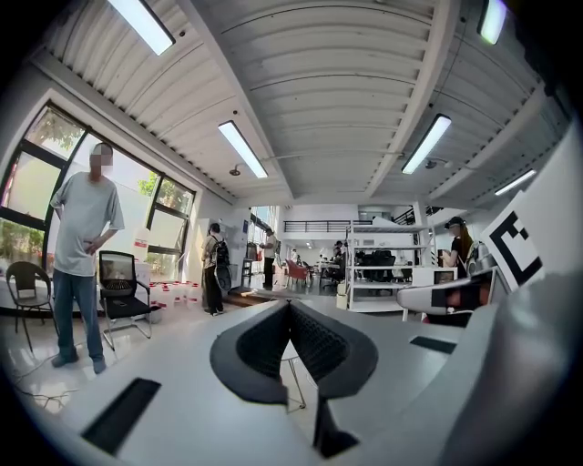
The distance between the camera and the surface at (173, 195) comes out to 8.1 ft.
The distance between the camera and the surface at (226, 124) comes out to 4.0 ft.
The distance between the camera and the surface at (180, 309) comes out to 6.4 ft.
